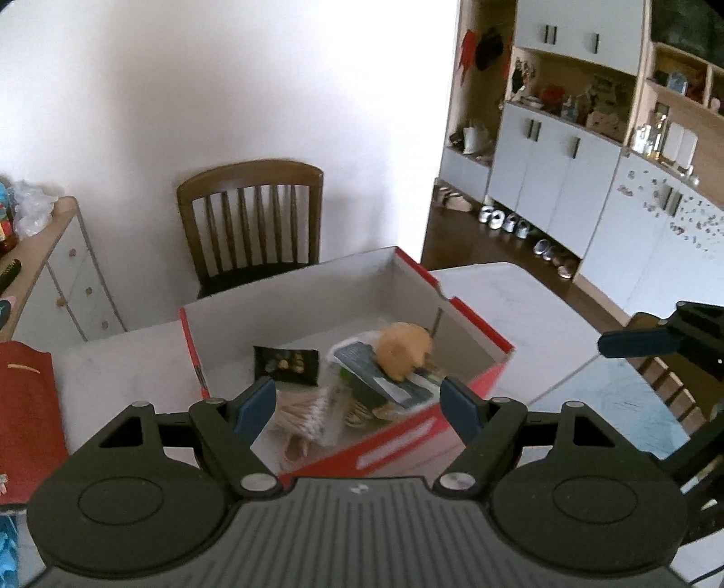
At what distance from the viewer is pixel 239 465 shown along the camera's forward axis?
65 mm

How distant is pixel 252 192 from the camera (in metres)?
0.986

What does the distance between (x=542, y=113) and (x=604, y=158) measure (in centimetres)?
54.0

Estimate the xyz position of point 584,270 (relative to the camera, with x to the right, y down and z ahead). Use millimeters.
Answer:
(1454, -193, 1808)

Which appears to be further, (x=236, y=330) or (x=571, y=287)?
(x=571, y=287)

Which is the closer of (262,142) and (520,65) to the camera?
(262,142)

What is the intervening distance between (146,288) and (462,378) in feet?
3.518

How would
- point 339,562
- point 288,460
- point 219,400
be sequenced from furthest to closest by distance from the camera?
point 288,460, point 219,400, point 339,562

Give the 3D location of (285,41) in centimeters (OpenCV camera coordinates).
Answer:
(-19.9, -72.6, 72.6)

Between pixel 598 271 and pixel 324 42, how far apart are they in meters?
1.936

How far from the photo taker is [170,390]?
1.172ft

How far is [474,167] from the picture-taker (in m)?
2.461

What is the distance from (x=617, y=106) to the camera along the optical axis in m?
1.384

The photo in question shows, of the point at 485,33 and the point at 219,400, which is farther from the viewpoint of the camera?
the point at 485,33

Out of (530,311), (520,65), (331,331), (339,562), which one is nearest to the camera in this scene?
(339,562)

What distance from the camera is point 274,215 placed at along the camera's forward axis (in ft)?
3.393

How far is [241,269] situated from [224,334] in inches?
30.87

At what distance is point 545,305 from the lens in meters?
0.526

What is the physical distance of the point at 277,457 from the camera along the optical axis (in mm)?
306

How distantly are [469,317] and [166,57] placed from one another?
37.49 inches

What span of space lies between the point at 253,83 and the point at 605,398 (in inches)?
42.12

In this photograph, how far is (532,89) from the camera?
75.90 inches

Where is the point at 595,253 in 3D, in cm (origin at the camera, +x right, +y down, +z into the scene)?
(147.4, -29.0, 170.0)
